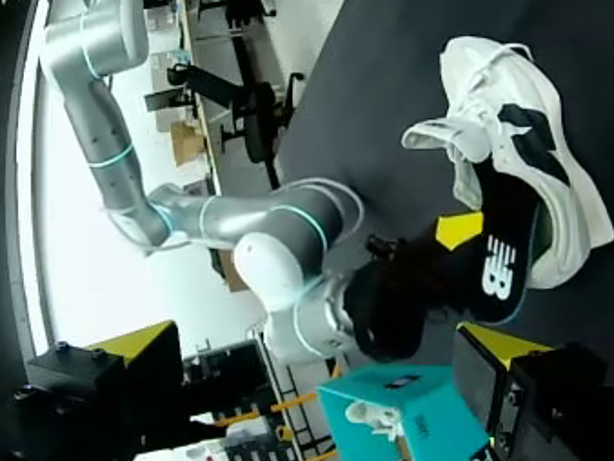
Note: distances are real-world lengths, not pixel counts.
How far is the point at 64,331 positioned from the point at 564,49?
3.67m

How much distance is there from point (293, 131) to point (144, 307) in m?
2.66

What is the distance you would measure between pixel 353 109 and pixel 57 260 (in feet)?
10.92

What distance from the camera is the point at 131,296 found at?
309.4cm

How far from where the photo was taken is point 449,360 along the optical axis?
1.965 feet

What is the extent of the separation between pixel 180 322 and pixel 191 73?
2.04 metres

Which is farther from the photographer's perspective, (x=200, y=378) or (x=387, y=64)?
(x=200, y=378)

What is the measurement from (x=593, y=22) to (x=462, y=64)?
15.4 centimetres

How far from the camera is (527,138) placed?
304mm

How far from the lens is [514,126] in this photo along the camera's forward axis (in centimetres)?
31.0

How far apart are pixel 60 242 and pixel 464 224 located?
11.953 feet

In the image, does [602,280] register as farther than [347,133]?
No

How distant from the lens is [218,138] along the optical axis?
3224mm

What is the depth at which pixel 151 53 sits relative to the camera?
3.81 metres

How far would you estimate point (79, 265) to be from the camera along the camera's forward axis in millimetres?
3030

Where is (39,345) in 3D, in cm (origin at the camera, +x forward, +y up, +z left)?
(242.5, -98.9, 212.5)

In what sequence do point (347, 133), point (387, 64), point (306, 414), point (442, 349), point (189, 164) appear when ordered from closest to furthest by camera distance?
point (387, 64)
point (442, 349)
point (347, 133)
point (306, 414)
point (189, 164)

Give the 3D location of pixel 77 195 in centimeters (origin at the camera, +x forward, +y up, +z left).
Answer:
(319.2, 27.9, 219.9)

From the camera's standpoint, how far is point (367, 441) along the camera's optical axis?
0.83 m

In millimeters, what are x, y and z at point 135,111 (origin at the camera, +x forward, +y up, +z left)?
(3538, 1182, 1784)

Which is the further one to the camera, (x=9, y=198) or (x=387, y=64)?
(x=9, y=198)

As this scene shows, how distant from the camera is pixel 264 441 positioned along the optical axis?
266.6 centimetres

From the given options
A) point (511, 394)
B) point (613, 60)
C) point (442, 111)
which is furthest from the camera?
point (442, 111)
